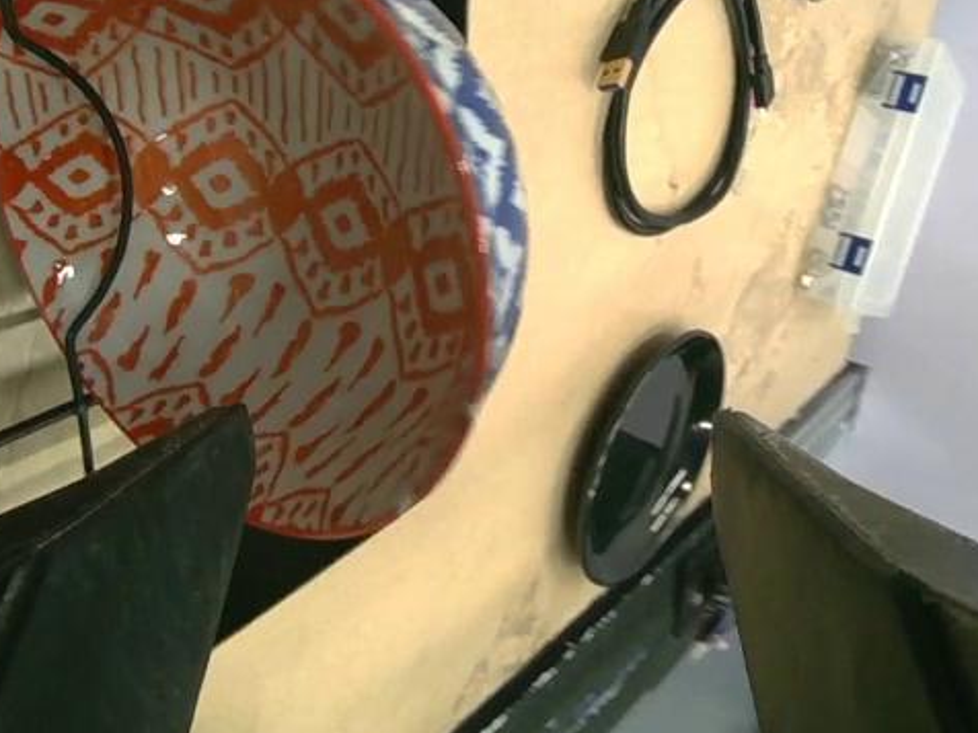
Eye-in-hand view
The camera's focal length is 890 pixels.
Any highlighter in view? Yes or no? no
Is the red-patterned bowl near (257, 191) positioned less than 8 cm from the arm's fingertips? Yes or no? yes
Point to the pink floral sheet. This photo doesn't show any pink floral sheet.
